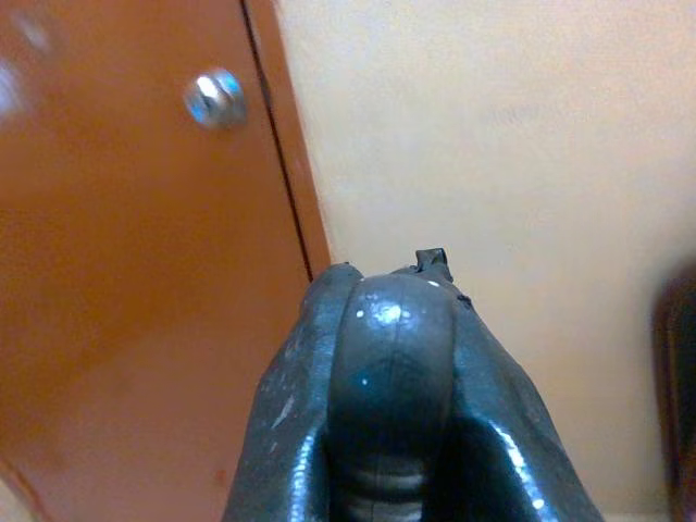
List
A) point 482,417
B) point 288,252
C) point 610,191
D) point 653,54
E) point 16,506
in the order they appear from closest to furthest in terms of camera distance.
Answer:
1. point 482,417
2. point 653,54
3. point 610,191
4. point 288,252
5. point 16,506

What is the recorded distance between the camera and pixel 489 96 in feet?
1.627

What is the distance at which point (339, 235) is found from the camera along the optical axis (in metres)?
0.609

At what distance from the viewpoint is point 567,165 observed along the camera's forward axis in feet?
1.701

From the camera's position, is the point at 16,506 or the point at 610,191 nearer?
the point at 610,191

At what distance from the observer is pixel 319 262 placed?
62.4cm

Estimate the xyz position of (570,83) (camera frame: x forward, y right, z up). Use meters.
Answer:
(0.480, 0.235, 0.183)

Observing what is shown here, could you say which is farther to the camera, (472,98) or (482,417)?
(472,98)

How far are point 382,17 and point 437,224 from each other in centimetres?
25.0

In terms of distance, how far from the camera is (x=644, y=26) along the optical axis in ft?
1.466

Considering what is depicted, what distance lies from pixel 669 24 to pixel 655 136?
11.1cm

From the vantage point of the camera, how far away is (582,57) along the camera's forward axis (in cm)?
46.6

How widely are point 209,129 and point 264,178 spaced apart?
0.090 m

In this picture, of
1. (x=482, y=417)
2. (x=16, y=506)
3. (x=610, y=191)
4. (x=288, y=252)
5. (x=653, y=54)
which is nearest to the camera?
(x=482, y=417)

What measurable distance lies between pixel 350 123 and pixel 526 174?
219 millimetres

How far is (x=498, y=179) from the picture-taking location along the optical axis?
1.762 feet

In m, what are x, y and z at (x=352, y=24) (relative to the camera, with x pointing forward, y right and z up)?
(0.483, 0.001, 0.249)

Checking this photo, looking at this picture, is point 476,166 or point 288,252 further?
point 288,252

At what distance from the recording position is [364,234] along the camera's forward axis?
1.974ft

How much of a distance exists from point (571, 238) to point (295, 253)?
36.2 cm

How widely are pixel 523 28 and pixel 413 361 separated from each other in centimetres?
50.1

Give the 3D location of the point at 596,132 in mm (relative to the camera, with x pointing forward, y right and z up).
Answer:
(498, 274, 135)

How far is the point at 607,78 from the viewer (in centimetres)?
47.3
